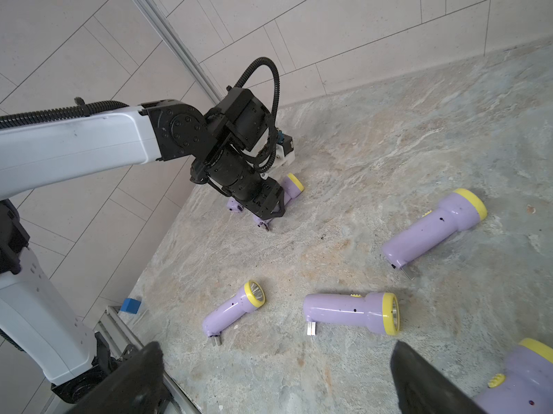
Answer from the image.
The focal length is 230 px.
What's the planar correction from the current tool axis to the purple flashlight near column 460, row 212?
Right 22.7 cm; down 3.1 cm
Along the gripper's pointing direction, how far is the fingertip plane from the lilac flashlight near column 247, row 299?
23.3 cm
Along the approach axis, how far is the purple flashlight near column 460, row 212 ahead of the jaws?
19.8 cm
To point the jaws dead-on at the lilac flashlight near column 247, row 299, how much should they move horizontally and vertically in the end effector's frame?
Left 4.6 cm; down 20.1 cm
